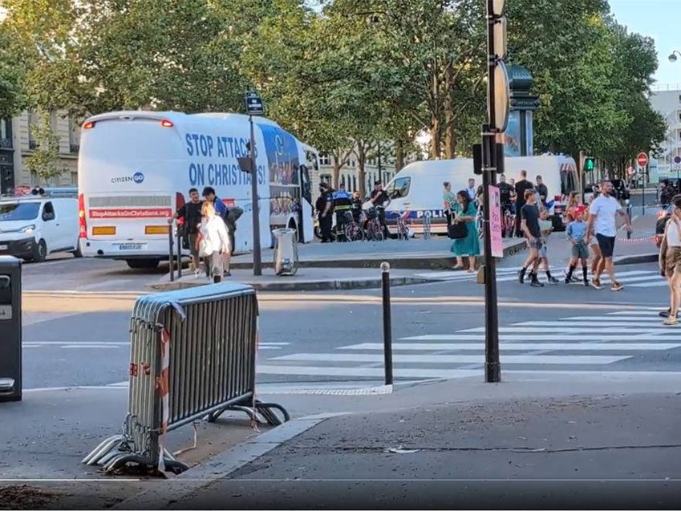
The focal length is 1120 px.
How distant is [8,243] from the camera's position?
1305 inches

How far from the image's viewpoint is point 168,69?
161 ft

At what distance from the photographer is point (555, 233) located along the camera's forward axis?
3658 centimetres

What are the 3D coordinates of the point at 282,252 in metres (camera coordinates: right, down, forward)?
(-1.19, -0.07, 23.06)

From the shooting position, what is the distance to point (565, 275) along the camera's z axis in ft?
72.2

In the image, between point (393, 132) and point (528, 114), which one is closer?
point (528, 114)

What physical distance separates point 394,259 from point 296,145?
9.56 meters

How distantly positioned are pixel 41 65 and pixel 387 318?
1641 inches

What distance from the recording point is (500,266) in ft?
84.4

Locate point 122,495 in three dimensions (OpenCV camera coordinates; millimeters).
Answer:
(-1261, 1386, 6467)

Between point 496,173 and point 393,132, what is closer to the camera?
point 496,173

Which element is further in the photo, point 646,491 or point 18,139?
point 18,139

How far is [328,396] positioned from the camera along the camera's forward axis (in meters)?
10.8

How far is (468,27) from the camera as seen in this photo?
39.8 metres

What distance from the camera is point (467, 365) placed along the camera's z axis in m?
12.6

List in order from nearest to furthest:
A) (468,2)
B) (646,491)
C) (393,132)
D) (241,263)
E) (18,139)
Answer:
(646,491)
(241,263)
(468,2)
(393,132)
(18,139)

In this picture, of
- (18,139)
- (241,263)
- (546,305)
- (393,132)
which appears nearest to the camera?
(546,305)

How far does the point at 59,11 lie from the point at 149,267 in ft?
78.5

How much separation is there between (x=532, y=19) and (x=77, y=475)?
35471 millimetres

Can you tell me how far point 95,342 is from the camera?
15.0 meters

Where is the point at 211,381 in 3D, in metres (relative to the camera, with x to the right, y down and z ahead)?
(-0.95, 0.92, 8.19)

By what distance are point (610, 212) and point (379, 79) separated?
21.6 m

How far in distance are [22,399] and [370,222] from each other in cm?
2609
